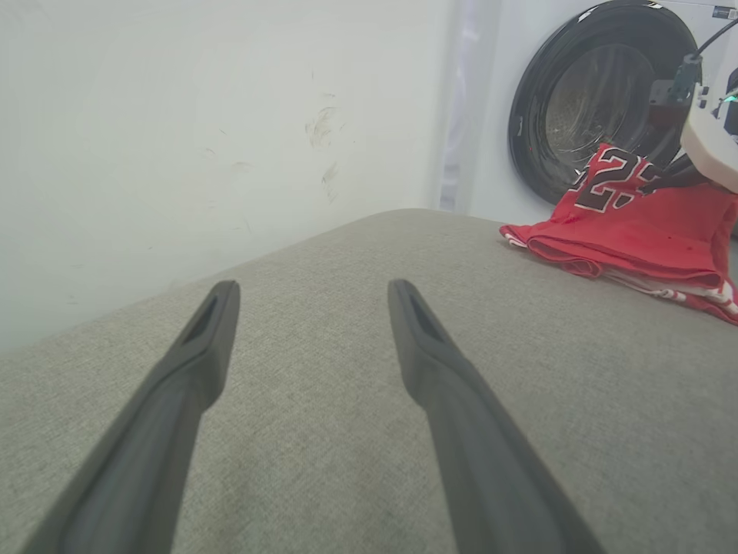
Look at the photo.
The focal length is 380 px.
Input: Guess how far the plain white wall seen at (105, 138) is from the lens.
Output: The camera is 0.409 m from the plain white wall seen at (105, 138).
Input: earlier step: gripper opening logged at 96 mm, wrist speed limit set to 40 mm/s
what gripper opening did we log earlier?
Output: The logged gripper opening was 96 mm.
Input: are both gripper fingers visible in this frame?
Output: Yes, both grey fingers are in view at the bottom.
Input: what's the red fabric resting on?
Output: It's resting on the grey-beige surface.
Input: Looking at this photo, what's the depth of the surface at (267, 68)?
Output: Around 0.557 m.
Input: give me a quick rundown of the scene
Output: Two grey gripper fingers point out over an empty stretch of grey-beige surface, with a scuffed white wall behind it. On the right there's a folded red fabric item with black numbering, in front of a white machine with a round dark door. Part of another white device with a cable shows at the right edge.
